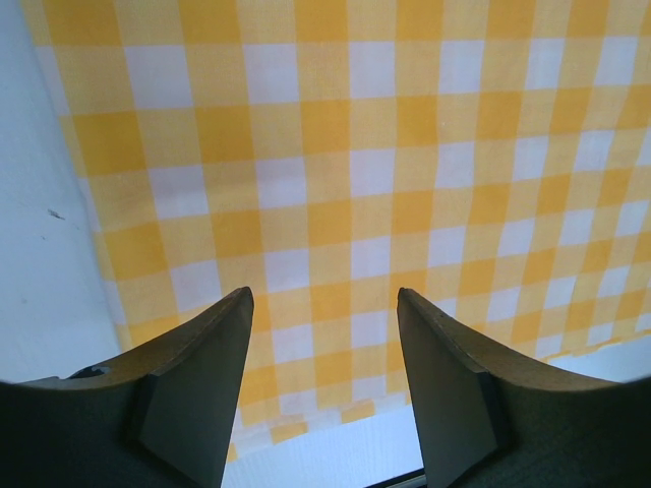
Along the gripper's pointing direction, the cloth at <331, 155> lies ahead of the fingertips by 8.8 centimetres.
